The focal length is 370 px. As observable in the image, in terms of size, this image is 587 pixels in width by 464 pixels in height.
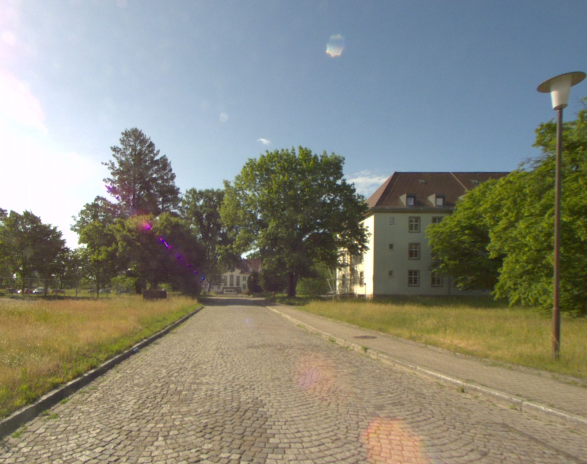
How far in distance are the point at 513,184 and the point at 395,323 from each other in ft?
36.6

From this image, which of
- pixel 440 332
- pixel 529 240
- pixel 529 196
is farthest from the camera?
pixel 529 196

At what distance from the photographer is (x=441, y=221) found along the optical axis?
53.6 metres

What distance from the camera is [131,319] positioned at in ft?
41.6

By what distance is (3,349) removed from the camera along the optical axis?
612 cm

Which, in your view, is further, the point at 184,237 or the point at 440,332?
the point at 184,237

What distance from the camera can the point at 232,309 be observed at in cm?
2757

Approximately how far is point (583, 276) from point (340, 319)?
37.8ft

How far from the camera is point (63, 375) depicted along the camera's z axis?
553 centimetres

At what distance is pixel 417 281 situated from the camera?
54.2 m

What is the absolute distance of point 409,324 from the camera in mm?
13786

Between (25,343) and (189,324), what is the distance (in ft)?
37.1

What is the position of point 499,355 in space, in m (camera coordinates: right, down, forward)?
(4.45, 2.79, 8.98)

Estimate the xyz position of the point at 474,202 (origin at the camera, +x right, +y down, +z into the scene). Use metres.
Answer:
(18.31, -2.64, 44.88)

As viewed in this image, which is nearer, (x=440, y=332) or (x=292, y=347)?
(x=292, y=347)

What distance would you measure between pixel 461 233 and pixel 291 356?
38512 mm

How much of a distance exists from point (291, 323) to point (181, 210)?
173 ft

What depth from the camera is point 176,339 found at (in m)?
12.2

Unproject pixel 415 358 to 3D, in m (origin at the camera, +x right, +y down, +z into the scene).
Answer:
(2.85, 3.07, 9.34)

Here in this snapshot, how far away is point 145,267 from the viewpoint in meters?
45.8

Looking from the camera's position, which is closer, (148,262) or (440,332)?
(440,332)

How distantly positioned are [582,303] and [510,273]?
145 inches

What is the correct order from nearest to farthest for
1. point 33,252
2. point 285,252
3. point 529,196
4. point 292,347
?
1. point 292,347
2. point 529,196
3. point 285,252
4. point 33,252
